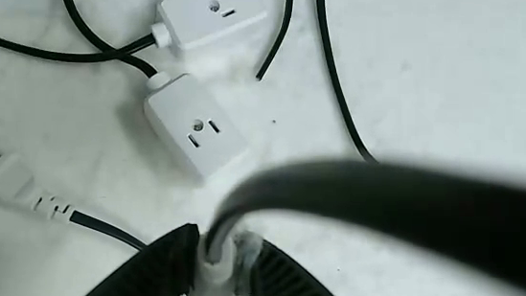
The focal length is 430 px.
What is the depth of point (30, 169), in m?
0.20
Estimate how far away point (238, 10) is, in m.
0.21
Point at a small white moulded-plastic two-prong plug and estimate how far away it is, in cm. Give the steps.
Pixel: (9, 183)
Opposite edges: (8, 204), (22, 160)
Size in pixels = √((22 - 8)² + (204 - 160)²) = 46 px
Physical size ≈ 2.0 cm
Distance from the camera = focal length × physical size / size in pixels = 430 × 2.0 / 46 = 18.7 cm
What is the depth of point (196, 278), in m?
0.12
